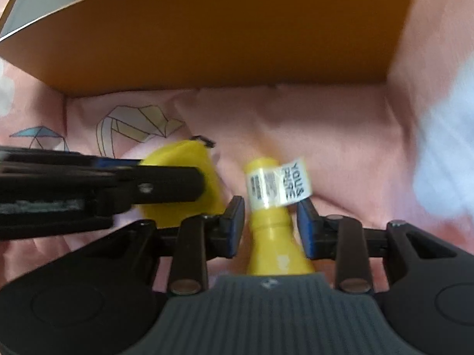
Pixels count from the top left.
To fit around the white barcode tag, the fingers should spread 2.4cm.
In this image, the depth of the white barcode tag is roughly 16.4cm.
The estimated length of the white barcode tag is 3.6cm.
